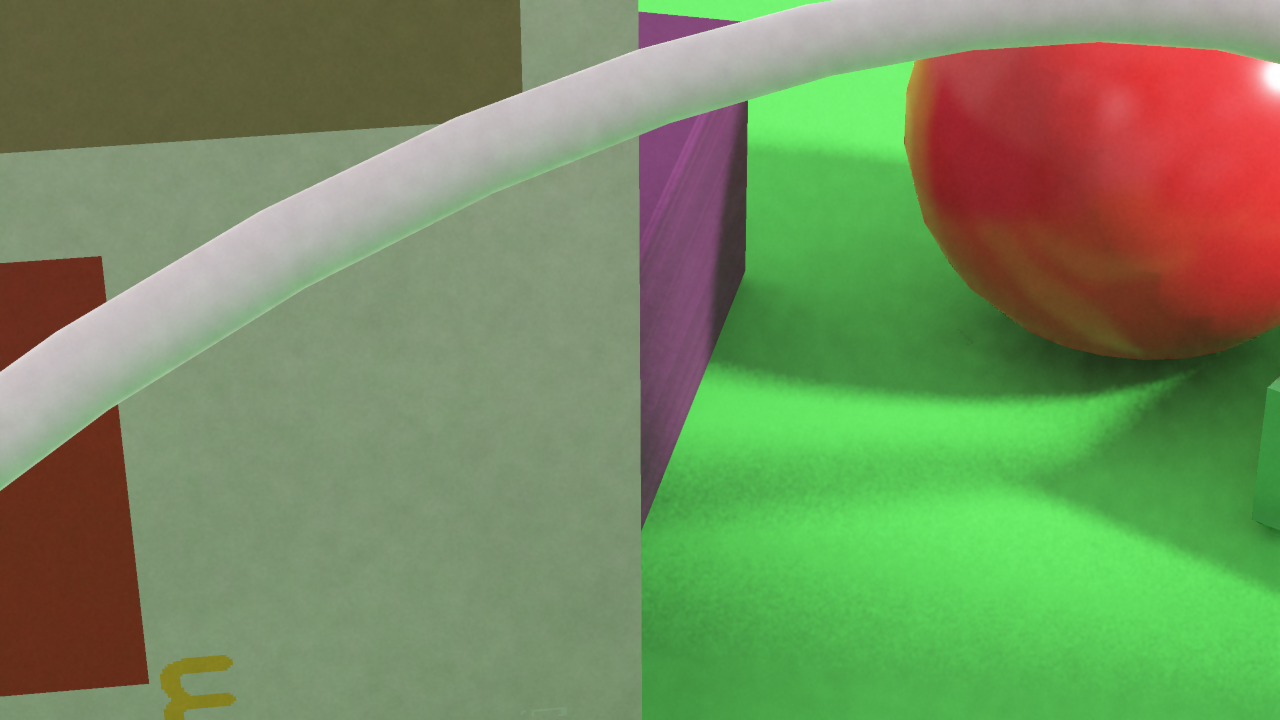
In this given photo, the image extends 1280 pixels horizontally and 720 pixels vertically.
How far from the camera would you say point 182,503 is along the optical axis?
1.259 feet

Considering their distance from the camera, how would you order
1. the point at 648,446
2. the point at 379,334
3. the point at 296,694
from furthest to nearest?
the point at 648,446, the point at 296,694, the point at 379,334

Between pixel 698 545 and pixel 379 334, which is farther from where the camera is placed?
pixel 698 545

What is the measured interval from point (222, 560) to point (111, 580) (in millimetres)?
14

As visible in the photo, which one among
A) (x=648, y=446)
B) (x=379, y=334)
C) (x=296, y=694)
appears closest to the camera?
(x=379, y=334)

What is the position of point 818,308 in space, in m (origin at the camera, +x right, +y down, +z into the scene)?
(0.031, -0.009, 0.542)

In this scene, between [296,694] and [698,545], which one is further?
[698,545]

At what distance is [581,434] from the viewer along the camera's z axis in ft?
1.268

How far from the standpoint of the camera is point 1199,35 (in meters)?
0.371

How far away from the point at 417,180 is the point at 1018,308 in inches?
9.23

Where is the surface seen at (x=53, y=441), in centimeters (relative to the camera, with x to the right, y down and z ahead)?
(-5.0, 0.7, 26.5)

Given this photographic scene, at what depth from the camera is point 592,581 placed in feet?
1.308

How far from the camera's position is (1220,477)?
497 mm

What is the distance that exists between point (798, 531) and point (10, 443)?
0.779ft

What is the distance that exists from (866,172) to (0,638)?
239mm

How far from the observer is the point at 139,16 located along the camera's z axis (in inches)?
13.73

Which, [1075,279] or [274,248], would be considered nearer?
[274,248]

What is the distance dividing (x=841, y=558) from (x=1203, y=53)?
96mm

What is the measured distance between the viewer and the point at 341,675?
1.316 ft

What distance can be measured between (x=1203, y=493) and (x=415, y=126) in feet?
0.599

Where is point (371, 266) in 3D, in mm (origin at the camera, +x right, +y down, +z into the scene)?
(-32, -11, 370)

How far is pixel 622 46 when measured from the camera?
359 mm

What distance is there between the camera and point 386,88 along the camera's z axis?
358 mm
